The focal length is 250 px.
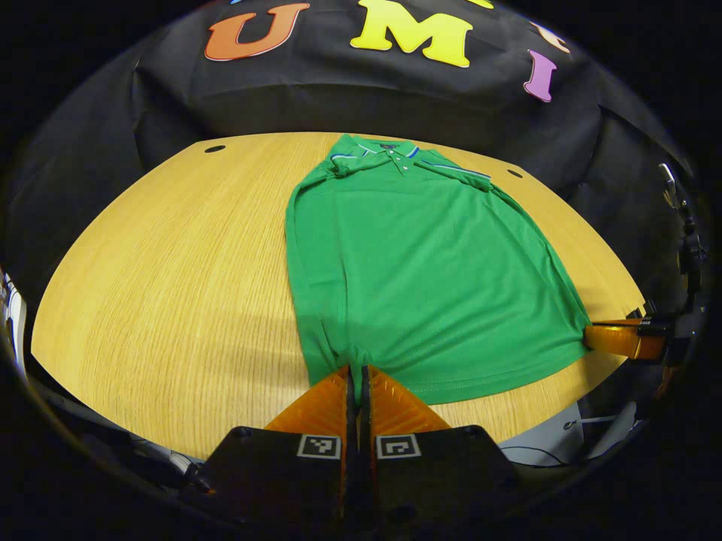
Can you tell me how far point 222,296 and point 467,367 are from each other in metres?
0.200

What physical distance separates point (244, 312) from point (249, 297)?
0.016 m

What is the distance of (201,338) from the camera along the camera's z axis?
0.464 feet

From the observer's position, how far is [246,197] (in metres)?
0.278

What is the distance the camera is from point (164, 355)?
0.406ft

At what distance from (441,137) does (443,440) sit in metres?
0.790

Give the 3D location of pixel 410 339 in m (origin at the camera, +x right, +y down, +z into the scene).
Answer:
(0.036, 0.056, 0.165)

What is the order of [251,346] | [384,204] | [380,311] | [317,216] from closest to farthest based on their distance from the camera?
[251,346] < [380,311] < [317,216] < [384,204]

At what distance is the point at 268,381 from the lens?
0.131 metres

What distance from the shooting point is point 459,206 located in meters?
0.313

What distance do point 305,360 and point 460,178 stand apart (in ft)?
1.360

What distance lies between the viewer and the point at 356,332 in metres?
0.166

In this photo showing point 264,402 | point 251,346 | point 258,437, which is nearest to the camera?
point 258,437

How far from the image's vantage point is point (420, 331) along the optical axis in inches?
6.67

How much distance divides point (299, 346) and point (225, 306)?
7.0 cm

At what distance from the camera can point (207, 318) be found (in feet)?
0.505

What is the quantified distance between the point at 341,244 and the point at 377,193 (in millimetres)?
126

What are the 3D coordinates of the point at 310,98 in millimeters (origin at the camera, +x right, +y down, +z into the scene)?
(-137, -533, 485)

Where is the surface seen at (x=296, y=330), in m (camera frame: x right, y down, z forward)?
(-0.045, 0.048, 0.160)

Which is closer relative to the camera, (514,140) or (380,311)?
(380,311)

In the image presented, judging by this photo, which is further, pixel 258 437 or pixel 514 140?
pixel 514 140

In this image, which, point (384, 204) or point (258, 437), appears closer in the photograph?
point (258, 437)

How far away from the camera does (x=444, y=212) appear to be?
29.3cm
